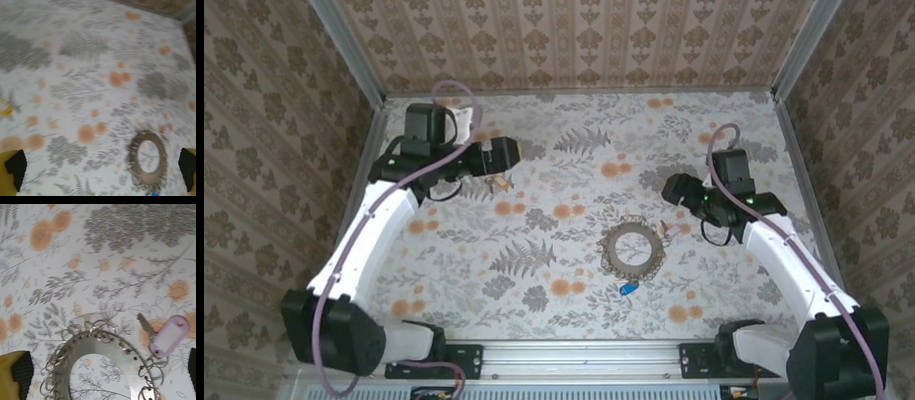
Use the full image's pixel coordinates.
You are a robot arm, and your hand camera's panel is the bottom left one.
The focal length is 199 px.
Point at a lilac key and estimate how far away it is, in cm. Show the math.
Pixel: (167, 335)
Edges: (155, 353), (184, 318)
Size in pixels = √((184 − 155)² + (353 − 318)²) = 45 px
Real size ≈ 4.9 cm
Distance from the camera = focal length × real size / size in pixels = 199 × 4.9 / 45 = 21.7 cm
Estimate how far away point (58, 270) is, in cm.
28.1
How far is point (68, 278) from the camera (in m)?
0.273
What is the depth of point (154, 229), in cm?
22.6
